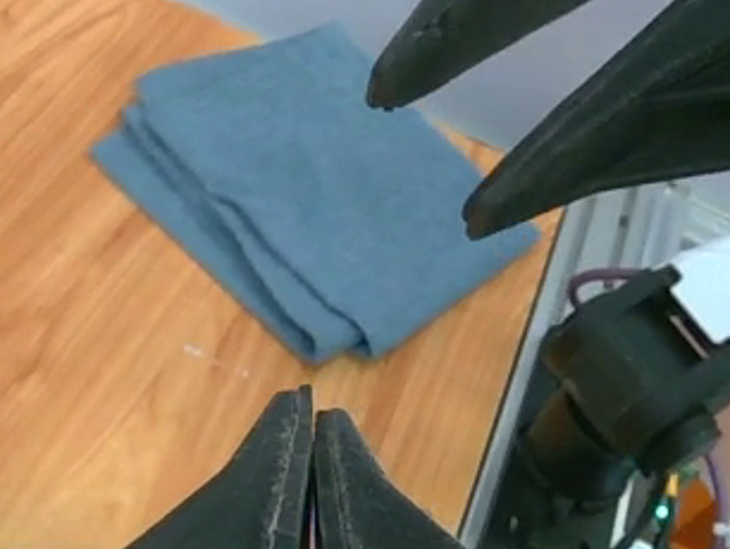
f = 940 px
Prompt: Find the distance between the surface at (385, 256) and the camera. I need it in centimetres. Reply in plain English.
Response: The depth of the surface at (385, 256) is 60.0 centimetres.

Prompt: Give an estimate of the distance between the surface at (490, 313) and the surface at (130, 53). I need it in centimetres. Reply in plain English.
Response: The direct distance between the surface at (490, 313) and the surface at (130, 53) works out to 32.3 centimetres.

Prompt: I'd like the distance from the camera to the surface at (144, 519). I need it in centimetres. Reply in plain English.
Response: The photo places the surface at (144, 519) at a depth of 46.3 centimetres.

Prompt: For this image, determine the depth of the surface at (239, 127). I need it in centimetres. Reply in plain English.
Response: Looking through the camera, the surface at (239, 127) is about 63.4 centimetres away.

